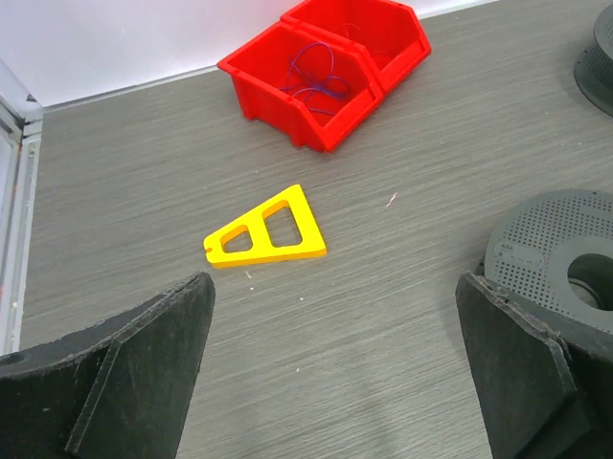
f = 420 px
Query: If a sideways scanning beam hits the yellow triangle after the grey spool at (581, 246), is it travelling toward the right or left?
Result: left
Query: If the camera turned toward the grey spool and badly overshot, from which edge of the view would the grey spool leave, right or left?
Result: left
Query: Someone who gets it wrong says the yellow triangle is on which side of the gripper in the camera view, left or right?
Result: right
